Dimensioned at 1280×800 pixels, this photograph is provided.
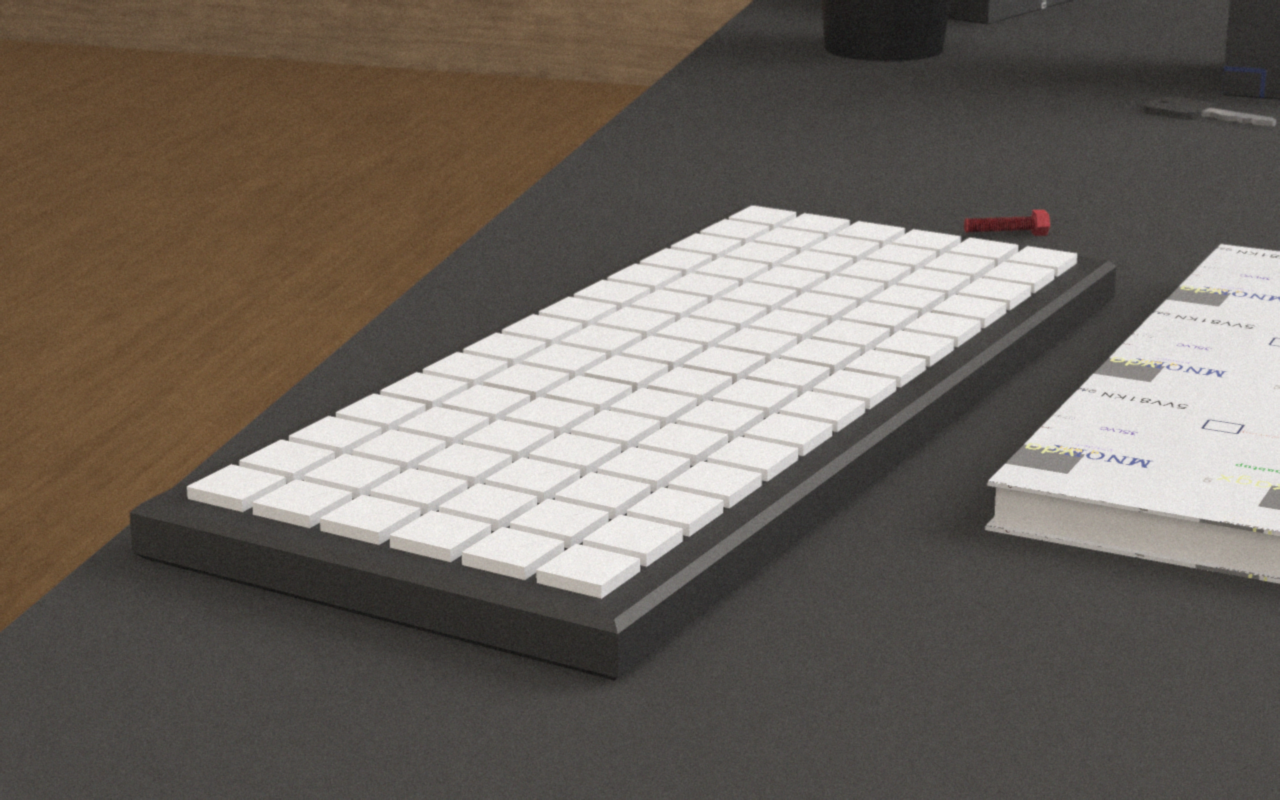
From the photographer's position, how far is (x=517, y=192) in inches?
145.07

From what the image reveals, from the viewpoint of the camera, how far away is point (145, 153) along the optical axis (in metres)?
3.91

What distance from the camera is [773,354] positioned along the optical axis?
65.0 cm

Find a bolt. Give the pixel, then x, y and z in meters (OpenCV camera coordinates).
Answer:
[1011, 223], at (0.125, -0.059, 0.814)

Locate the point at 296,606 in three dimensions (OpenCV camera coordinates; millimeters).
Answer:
(-76, 46, 537)

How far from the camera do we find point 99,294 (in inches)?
125.89

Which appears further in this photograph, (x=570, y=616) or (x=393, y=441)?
(x=393, y=441)

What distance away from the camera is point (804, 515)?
568 millimetres

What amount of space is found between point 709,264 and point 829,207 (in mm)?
135

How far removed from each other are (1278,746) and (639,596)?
0.13m

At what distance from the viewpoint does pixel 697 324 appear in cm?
67.2

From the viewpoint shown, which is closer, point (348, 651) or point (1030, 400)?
point (348, 651)

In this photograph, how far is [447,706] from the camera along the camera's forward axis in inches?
19.36

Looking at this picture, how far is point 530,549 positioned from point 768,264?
226 mm

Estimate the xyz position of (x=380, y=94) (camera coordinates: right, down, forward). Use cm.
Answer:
(-46.2, -54.4, 431.9)

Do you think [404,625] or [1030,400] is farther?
[1030,400]

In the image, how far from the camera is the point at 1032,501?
57.2 centimetres

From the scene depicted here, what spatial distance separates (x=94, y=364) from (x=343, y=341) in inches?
11.95
